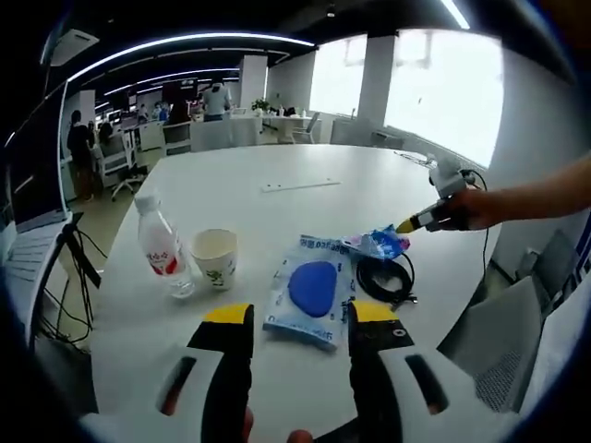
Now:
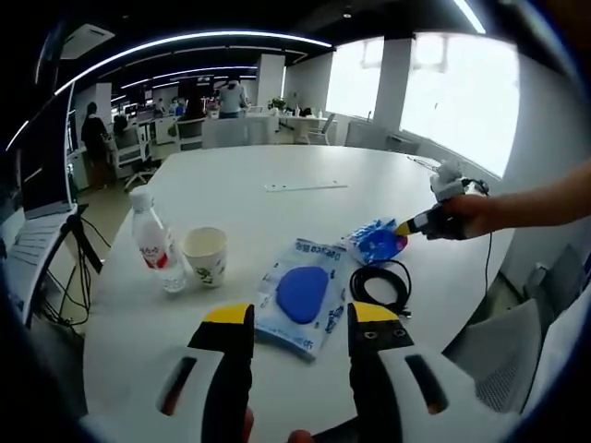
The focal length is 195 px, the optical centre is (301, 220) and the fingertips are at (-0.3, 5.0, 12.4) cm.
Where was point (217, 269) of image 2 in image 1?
[228, 271]
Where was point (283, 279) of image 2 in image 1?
[293, 275]
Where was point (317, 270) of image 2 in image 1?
[324, 265]
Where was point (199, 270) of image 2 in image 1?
[210, 273]
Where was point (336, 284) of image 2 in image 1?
[344, 277]
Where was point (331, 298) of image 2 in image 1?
[342, 290]
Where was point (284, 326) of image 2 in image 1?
[300, 321]
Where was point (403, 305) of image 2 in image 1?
[408, 292]
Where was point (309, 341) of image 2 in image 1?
[328, 332]
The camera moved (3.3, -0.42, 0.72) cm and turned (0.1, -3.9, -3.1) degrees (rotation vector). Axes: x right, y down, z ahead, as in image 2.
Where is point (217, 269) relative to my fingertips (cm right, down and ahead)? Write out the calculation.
In image 1: (228, 271)
Lens distortion: too large to triangulate
Depth by eye: about 26.5 cm
Right of the camera: about -12.5 cm
Down from the camera: about 7.3 cm
Offset = (right, down, depth) - fingertips = (-12.5, 7.3, 26.5) - (-0.3, 5.0, 12.4) = (-12.2, 2.3, 14.1) cm
Would closing now pinch that exact spot? no
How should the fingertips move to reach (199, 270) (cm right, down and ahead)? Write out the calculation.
In image 1: (210, 273)
Lens distortion: too large to triangulate
Depth by eye: about 25.2 cm
Right of the camera: about -14.9 cm
Down from the camera: about 7.4 cm
Offset = (right, down, depth) - fingertips = (-14.9, 7.4, 25.2) - (-0.3, 5.0, 12.4) = (-14.6, 2.4, 12.8) cm
Would closing now pinch that exact spot? no
